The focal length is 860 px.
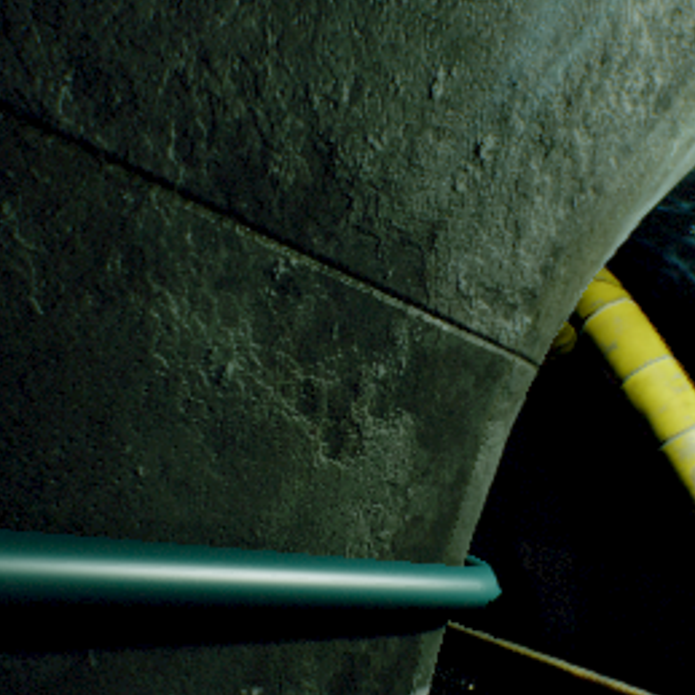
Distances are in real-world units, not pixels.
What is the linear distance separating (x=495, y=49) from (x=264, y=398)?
2.61 ft

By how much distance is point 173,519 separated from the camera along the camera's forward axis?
1.52 metres

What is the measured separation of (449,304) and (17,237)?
38.9 inches

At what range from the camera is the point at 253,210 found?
1.50 meters

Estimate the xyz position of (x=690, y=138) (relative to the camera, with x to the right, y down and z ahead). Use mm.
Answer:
(883, -523, 2230)

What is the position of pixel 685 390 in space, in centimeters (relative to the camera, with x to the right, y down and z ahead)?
(214, 29, 535)

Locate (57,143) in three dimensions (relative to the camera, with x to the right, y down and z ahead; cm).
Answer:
(-40, -28, 124)

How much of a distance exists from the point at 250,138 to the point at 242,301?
278mm

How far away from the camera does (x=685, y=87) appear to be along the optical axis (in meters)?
2.07

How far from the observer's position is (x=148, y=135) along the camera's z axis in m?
1.33

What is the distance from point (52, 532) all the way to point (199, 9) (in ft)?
2.70

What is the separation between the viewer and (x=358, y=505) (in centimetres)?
188

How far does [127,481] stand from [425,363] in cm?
76

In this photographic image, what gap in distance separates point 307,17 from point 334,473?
0.88m

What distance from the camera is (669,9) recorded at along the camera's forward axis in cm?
188

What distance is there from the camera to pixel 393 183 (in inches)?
66.4

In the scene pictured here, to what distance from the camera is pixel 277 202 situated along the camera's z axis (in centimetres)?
153

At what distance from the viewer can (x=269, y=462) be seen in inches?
65.5
